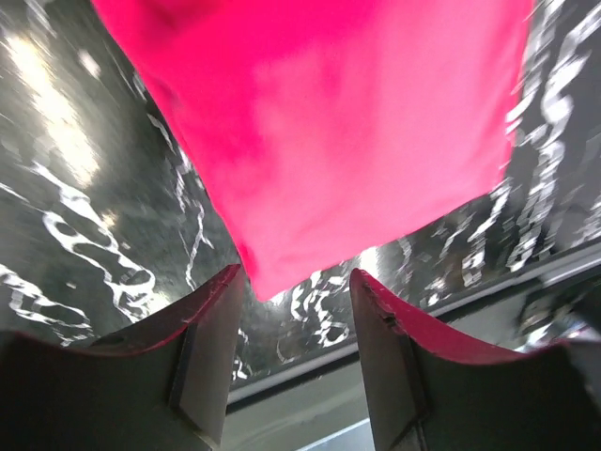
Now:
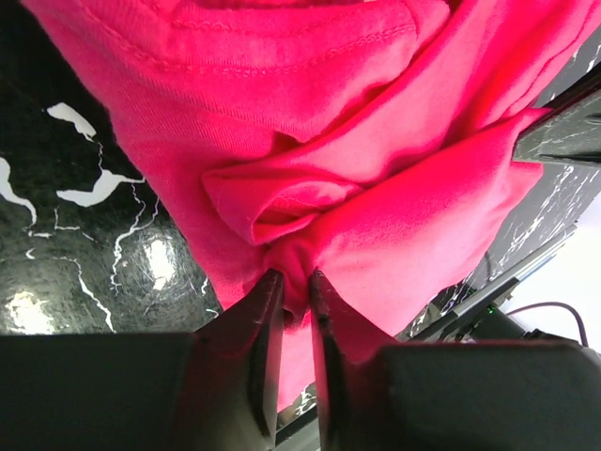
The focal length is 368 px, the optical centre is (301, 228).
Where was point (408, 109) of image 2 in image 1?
out of view
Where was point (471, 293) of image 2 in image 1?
[557, 250]
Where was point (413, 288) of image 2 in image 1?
[382, 127]
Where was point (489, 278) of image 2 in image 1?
[583, 233]
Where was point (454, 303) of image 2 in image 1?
[530, 256]
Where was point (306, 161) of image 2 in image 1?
out of view
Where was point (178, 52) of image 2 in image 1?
out of view
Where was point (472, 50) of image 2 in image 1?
out of view
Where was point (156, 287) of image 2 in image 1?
[88, 69]
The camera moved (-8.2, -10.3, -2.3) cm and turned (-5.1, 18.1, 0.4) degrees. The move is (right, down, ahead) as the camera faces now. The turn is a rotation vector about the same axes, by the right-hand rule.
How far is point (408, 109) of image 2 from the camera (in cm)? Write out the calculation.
In image 1: out of view, so can't triangulate
Estimated depth ≈ 12.9 cm
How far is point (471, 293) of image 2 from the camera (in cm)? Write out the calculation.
In image 1: (557, 250)
Lens distortion: small
With the camera's turn undone = (557, 250) rotated by (5.1, -18.1, -0.4) degrees = (411, 215)
Parallax in y = 215 − 293 = -78 px
Pixels from centre = 215 − 228 = -13 px
Depth = (focal length × move down − pixels from centre × move ahead) / parallax = (368 × (-10.3) − (-13) × (-2.3)) / (-78) = (-3790.4 − 29.9) / (-78) = -3820.3 / (-78) = 49.0 cm
